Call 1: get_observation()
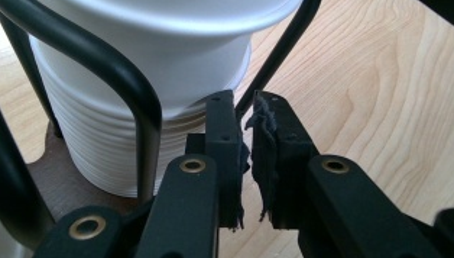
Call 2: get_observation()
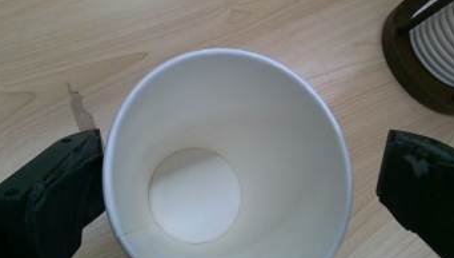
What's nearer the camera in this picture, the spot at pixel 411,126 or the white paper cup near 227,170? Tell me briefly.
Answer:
The white paper cup near 227,170 is the nearer one.
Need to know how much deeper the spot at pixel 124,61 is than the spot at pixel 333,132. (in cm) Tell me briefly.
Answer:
8.9 centimeters more distance.
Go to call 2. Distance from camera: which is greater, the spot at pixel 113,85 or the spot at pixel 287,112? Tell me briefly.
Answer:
That would be the spot at pixel 113,85.
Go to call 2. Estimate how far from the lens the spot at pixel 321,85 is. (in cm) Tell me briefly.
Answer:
Depth: 21.3 centimeters.
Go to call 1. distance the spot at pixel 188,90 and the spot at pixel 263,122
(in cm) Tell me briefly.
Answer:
Just about 2.3 centimeters.
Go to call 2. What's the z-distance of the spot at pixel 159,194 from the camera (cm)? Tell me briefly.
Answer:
Roughly 16.0 centimeters from the viewpoint.
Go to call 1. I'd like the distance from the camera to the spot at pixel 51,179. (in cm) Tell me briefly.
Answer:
It's roughly 15.8 centimeters from the lens.
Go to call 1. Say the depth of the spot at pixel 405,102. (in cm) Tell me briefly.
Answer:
27.5 centimeters from the camera.
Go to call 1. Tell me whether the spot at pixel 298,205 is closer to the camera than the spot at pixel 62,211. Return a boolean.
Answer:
true
